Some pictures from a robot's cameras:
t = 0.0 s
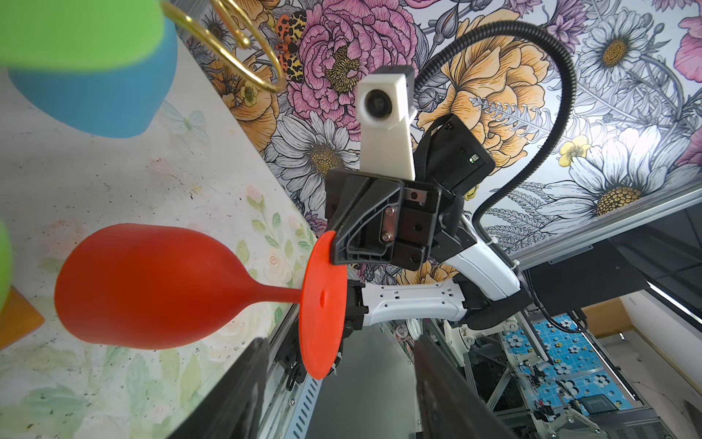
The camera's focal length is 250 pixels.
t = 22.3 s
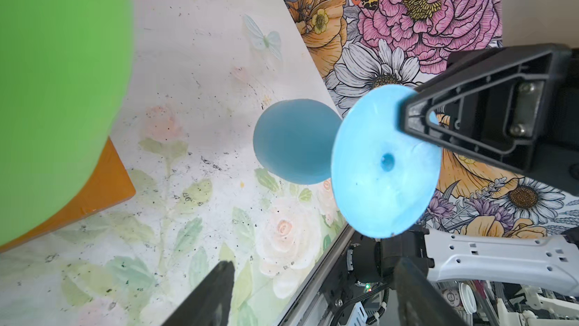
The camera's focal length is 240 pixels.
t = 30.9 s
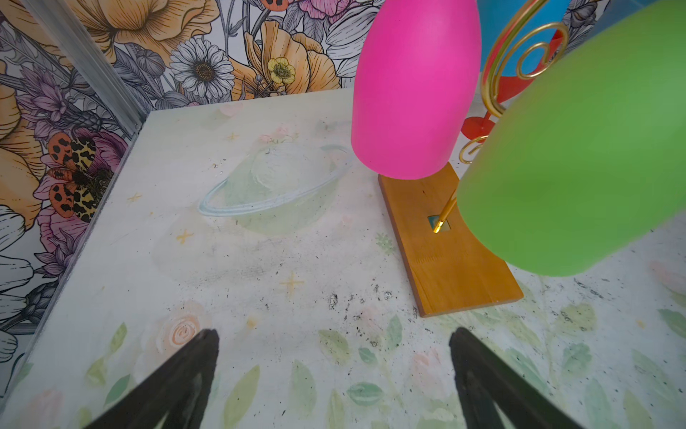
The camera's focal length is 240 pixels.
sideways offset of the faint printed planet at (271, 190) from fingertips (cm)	left by 10.3
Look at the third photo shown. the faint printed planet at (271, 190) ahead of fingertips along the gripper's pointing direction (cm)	32.0
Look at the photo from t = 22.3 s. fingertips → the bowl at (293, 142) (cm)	11.4
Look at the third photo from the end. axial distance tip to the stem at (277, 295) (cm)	5.3
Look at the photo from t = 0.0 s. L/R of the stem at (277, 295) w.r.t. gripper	left
